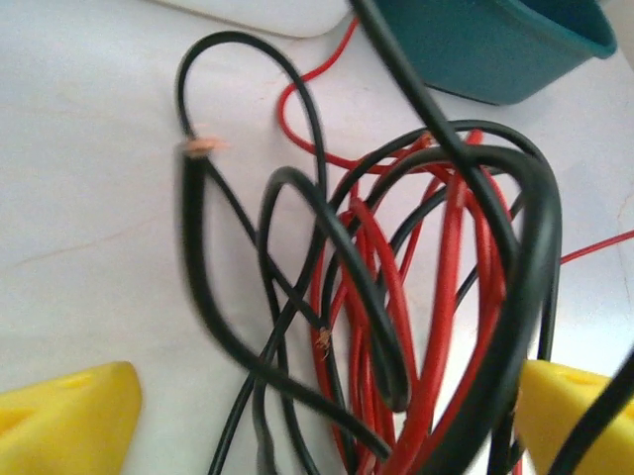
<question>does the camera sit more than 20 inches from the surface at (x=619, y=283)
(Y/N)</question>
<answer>N</answer>
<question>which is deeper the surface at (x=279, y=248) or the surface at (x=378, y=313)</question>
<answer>the surface at (x=279, y=248)</answer>
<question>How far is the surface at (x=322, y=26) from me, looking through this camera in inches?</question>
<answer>approx. 6.9 inches</answer>
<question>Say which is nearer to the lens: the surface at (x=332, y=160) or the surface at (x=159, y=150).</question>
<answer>the surface at (x=159, y=150)</answer>
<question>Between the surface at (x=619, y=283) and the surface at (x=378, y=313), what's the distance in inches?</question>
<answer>approx. 10.7 inches</answer>
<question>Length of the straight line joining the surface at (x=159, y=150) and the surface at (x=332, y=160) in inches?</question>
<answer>approx. 2.7 inches</answer>
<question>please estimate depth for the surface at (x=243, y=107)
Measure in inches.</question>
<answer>approx. 6.1 inches</answer>
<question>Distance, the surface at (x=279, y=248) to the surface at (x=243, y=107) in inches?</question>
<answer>approx. 2.4 inches</answer>
